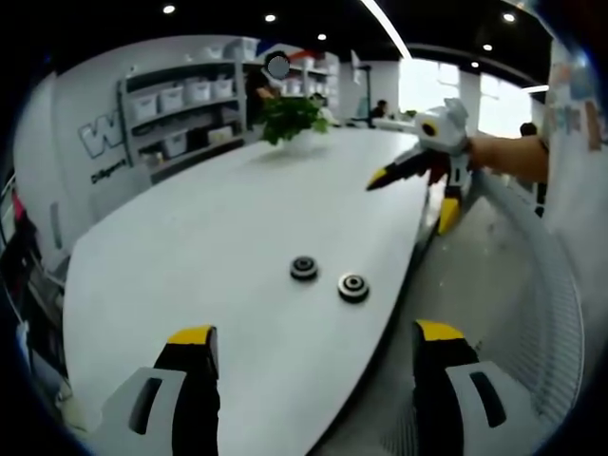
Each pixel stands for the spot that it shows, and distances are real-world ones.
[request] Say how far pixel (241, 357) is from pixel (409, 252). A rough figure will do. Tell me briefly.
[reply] The Euclidean distance from pixel (241, 357) to pixel (409, 252) measures 32 cm.
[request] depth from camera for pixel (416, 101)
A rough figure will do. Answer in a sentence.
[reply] From where the picture was taken, pixel (416, 101) is about 353 cm away.
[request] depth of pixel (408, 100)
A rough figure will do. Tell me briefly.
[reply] The camera sees pixel (408, 100) at a depth of 361 cm.
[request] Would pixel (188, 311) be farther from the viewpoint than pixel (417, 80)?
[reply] no
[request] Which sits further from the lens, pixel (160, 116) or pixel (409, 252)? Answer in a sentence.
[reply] Checking pixel (409, 252) against pixel (160, 116), the farther from the camera turns out to be pixel (160, 116).
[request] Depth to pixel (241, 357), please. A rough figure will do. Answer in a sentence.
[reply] From the viewpoint of this photo, pixel (241, 357) is 20 cm away.
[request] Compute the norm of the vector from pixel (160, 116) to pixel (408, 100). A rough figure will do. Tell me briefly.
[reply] From pixel (160, 116) to pixel (408, 100) it is 484 cm.
